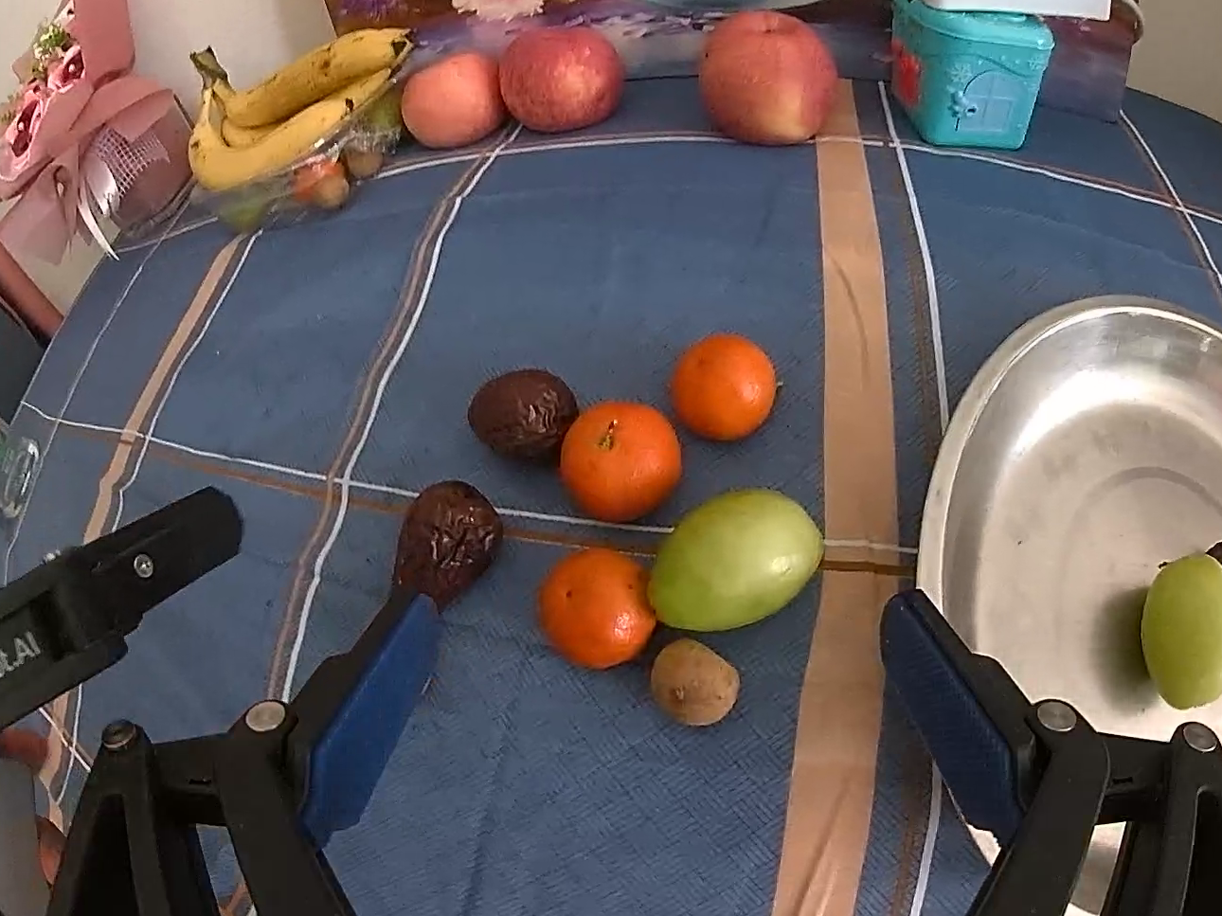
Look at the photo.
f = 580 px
Which way should the gripper drift, right or left, to steer clear of the steel plate at <1119, 440>? Left.
If a scanner bar swept this photo starting at its right side, which would it pass over sooner, the wrinkled dark brown fruit at <450, 534> or the green fruit at <745, 551>? The green fruit.
